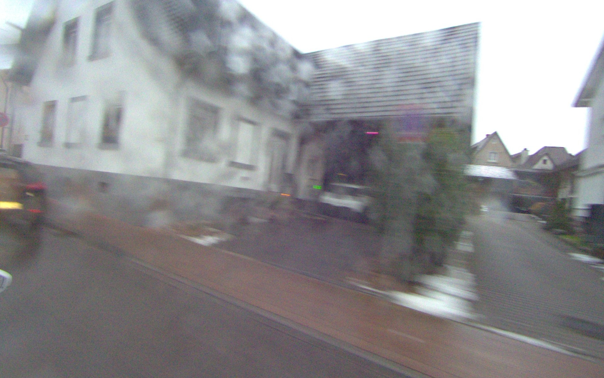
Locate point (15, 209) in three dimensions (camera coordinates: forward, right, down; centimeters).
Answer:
(663, -615, 24)

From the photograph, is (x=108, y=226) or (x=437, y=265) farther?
(x=108, y=226)

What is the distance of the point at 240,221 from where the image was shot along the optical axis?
10.4 meters

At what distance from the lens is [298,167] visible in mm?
13355

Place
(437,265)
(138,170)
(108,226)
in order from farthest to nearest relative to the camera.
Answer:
(138,170) > (108,226) > (437,265)

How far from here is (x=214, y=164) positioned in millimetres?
9763

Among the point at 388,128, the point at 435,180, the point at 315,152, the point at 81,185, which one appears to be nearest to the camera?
the point at 435,180

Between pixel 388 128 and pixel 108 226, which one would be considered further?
pixel 108 226

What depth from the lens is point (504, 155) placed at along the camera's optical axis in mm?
43712

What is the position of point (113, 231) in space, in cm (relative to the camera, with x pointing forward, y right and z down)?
(740, -454, 77)

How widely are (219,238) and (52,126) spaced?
30.9ft

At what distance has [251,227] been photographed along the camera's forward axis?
924 centimetres

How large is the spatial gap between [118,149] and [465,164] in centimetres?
900

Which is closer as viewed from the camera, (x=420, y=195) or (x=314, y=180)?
(x=420, y=195)

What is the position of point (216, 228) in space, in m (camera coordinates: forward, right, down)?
(8.75, -2.44, 0.84)

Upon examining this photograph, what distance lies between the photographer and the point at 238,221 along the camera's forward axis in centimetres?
1017

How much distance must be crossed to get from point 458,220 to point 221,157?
7303 millimetres

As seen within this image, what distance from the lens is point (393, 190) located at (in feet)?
17.0

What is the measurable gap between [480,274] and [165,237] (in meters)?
7.32

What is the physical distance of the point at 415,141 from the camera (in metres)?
4.72

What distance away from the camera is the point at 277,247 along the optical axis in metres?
7.54

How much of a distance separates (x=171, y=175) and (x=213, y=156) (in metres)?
1.54

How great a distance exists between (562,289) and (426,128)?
15.7ft
